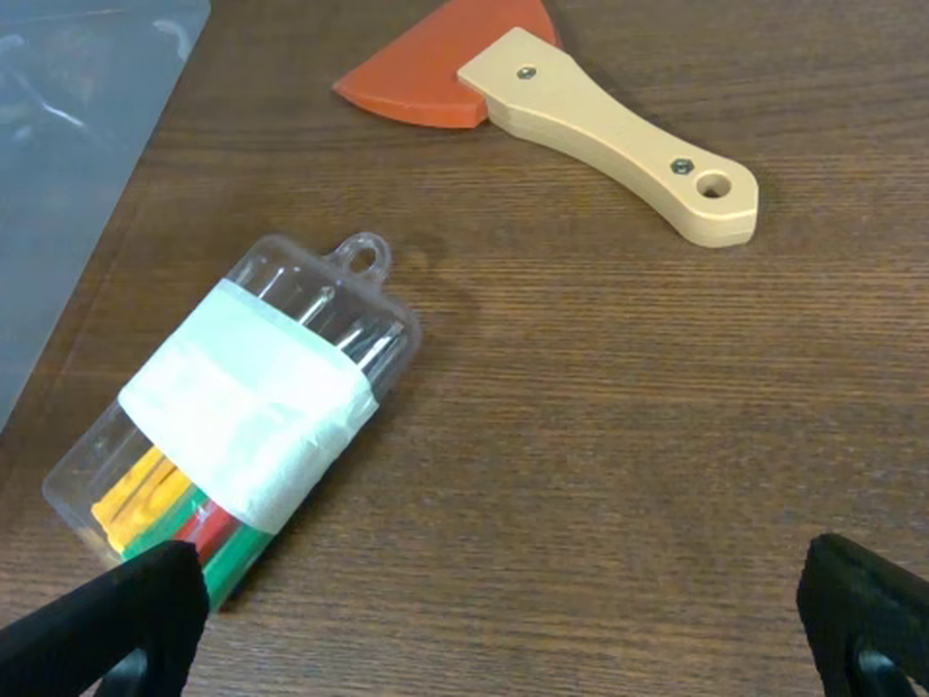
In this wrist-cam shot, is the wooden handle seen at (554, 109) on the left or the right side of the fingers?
right
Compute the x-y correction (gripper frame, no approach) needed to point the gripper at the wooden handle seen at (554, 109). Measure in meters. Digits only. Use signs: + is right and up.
0.018, 0.050
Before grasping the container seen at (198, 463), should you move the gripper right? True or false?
False.
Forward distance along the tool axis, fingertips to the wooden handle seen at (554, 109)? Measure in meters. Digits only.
0.172
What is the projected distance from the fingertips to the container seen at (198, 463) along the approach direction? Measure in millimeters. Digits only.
72
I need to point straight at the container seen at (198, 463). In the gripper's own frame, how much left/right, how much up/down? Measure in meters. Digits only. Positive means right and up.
-0.086, -0.033
